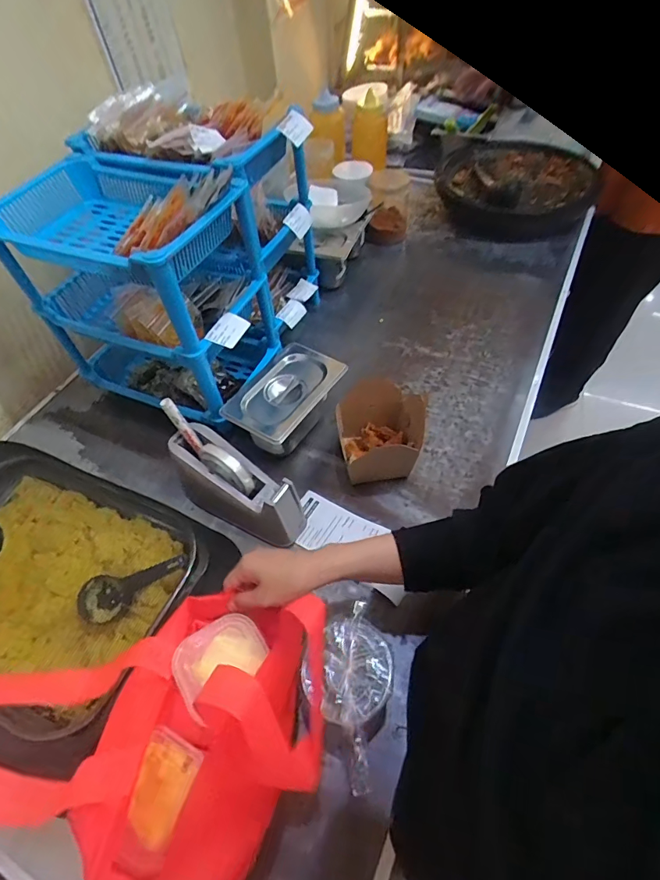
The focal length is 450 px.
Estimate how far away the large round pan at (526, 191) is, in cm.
105.5
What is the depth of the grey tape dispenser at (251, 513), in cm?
61.0
